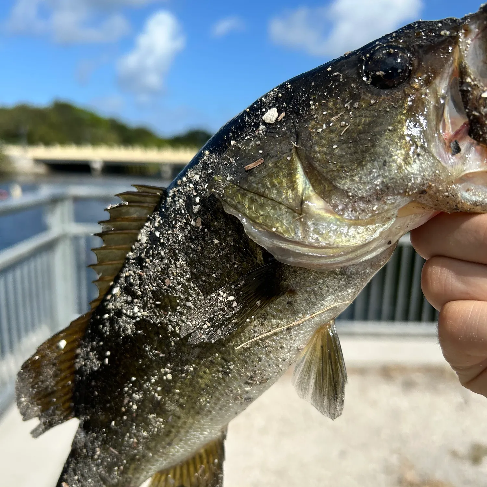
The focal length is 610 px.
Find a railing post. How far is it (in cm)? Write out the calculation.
Position in the image: (62, 262)
Edges: (61, 199), (63, 327)
Span in pixels = √((63 − 61)² + (327 − 199)²) = 128 px
Real span ≈ 92.0 cm
Depth = focal length × real span ÷ span in pixels = 610 × 92.0 ÷ 128 = 438.4 cm
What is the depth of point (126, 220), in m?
1.965
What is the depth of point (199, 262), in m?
1.795
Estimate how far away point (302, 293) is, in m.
1.767
